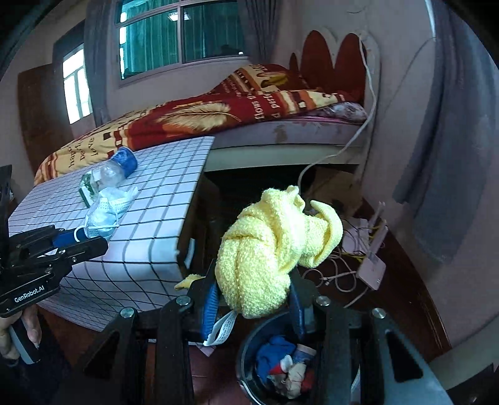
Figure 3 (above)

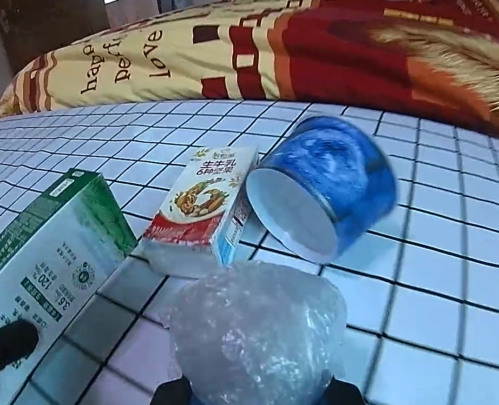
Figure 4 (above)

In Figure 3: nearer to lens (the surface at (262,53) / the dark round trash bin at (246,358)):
the dark round trash bin at (246,358)
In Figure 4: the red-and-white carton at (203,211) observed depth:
205 millimetres
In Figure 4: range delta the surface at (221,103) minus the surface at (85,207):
297 millimetres
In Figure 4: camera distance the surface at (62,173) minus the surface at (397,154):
72 millimetres
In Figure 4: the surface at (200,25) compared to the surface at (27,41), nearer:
the surface at (200,25)
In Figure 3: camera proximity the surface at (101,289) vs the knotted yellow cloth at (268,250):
the knotted yellow cloth at (268,250)
